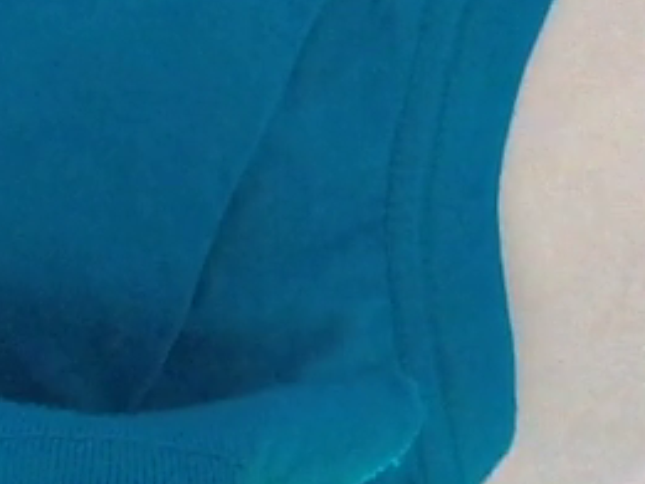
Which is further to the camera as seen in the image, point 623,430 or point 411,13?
point 623,430

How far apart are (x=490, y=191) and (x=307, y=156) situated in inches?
1.42

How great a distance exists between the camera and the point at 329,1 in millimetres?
166

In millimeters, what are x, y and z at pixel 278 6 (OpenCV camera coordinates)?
(-8, -40, 163)

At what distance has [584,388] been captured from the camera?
0.21 m

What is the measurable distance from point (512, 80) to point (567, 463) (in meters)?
0.09

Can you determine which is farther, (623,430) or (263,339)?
(623,430)

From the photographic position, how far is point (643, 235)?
0.20m

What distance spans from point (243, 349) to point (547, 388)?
68 millimetres

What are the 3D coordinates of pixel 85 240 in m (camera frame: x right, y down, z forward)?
(-0.041, 0.000, 0.163)

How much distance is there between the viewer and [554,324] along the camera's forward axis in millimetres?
202

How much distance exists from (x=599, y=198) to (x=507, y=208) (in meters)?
0.02

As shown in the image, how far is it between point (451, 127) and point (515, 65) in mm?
16

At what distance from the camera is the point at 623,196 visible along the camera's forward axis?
0.20 m

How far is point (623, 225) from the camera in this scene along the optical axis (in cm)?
19.9

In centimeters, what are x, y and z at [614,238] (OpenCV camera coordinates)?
(5.6, -0.1, 19.9)

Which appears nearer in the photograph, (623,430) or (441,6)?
(441,6)

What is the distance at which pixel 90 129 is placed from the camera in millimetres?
160

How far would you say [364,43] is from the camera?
17.1cm

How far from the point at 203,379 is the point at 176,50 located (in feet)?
0.19

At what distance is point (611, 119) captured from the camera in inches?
7.50
